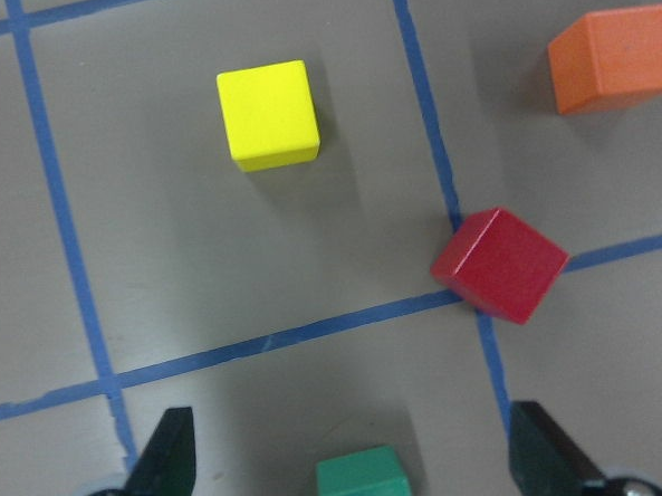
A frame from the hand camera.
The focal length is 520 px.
> Is the gripper to the left of the green block at (373, 473) in the image? Return JSON.
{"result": true}
> How far do the arm's fingertips sit from the yellow block at (266, 99)? (Unit: centimeters) Return JSON.
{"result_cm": 18.1}
> Can you see if the small matte red cube is left of the fingertips? Return JSON.
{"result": false}
> How far should the end effector advance along its axis to be level with the small matte red cube? (Unit: centimeters) Return JSON.
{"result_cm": 12.8}
